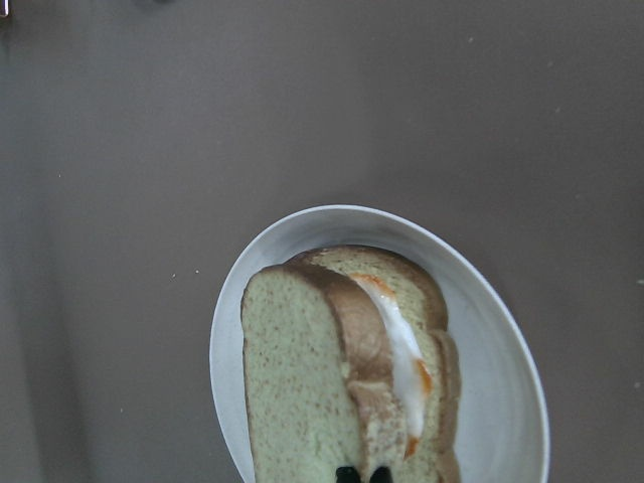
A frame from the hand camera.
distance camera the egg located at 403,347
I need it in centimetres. About 22.1 centimetres from the camera.
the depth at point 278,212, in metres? 0.298 metres or so.
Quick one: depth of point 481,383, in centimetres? Approximately 22.4 centimetres.
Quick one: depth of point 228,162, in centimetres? The camera is 32.2 centimetres from point 228,162.
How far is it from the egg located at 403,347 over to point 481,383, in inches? 1.7 inches or so.
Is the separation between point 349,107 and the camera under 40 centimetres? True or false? true
